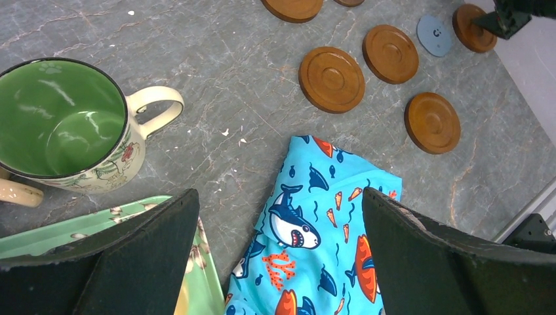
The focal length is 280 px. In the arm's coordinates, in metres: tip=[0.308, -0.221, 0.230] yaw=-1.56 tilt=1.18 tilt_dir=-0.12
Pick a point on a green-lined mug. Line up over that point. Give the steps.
Green-lined mug: pixel (74, 136)
Where the gripper would land: (229, 221)
Error right in the image ~ -0.177 m
Error up in the image ~ 0.090 m
Image right, in the arm's axes = (cos(yaw), sin(yaw)) = (cos(-1.56), sin(-1.56)) = (0.011, -1.000)
Image up, in the arm's axes = (-sin(yaw), cos(yaw)) = (1.000, 0.011)
Move = error right * image right + error up * image up = -0.177 * (0.011, -1.000) + 0.090 * (1.000, 0.011) = (0.088, 0.178) m
Goal = tip + move = (0.308, -0.221) + (0.088, 0.178) = (0.396, -0.043) m
Distance to move = sqrt(0.088**2 + 0.178**2) = 0.199 m
Lined up before the move (within 0.02 m)? 0.199 >= 0.02, so no
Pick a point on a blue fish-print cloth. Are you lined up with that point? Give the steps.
Blue fish-print cloth: pixel (303, 272)
Where the gripper would land: (229, 221)
Error right in the image ~ 0.085 m
Error up in the image ~ -0.060 m
Image right, in the arm's axes = (cos(yaw), sin(yaw)) = (cos(-1.56), sin(-1.56)) = (0.011, -1.000)
Image up, in the arm's axes = (-sin(yaw), cos(yaw)) = (1.000, 0.011)
Move = error right * image right + error up * image up = 0.085 * (0.011, -1.000) + (-0.060) * (1.000, 0.011) = (-0.059, -0.086) m
Goal = tip + move = (0.308, -0.221) + (-0.059, -0.086) = (0.249, -0.307) m
Distance to move = sqrt((-0.059)**2 + (-0.086)**2) = 0.104 m
Lined up (within 0.02 m)? 0.104 >= 0.02, so no
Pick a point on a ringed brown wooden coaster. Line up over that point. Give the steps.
Ringed brown wooden coaster: pixel (330, 73)
Where the gripper would land: (229, 221)
Error right in the image ~ 0.144 m
Error up in the image ~ 0.224 m
Image right, in the arm's axes = (cos(yaw), sin(yaw)) = (cos(-1.56), sin(-1.56)) = (0.011, -1.000)
Image up, in the arm's axes = (-sin(yaw), cos(yaw)) = (1.000, 0.011)
Move = error right * image right + error up * image up = 0.144 * (0.011, -1.000) + 0.224 * (1.000, 0.011) = (0.226, -0.142) m
Goal = tip + move = (0.308, -0.221) + (0.226, -0.142) = (0.534, -0.363) m
Distance to move = sqrt(0.226**2 + (-0.142)**2) = 0.267 m
Lined up before the move (within 0.02 m)? 0.267 >= 0.02, so no
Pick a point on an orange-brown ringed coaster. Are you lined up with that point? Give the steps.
Orange-brown ringed coaster: pixel (391, 55)
Where the gripper would land: (229, 221)
Error right in the image ~ 0.264 m
Error up in the image ~ 0.283 m
Image right, in the arm's axes = (cos(yaw), sin(yaw)) = (cos(-1.56), sin(-1.56)) = (0.011, -1.000)
Image up, in the arm's axes = (-sin(yaw), cos(yaw)) = (1.000, 0.011)
Move = error right * image right + error up * image up = 0.264 * (0.011, -1.000) + 0.283 * (1.000, 0.011) = (0.286, -0.261) m
Goal = tip + move = (0.308, -0.221) + (0.286, -0.261) = (0.594, -0.482) m
Distance to move = sqrt(0.286**2 + (-0.261)**2) = 0.387 m
Lined up (within 0.02 m)? 0.387 >= 0.02, so no
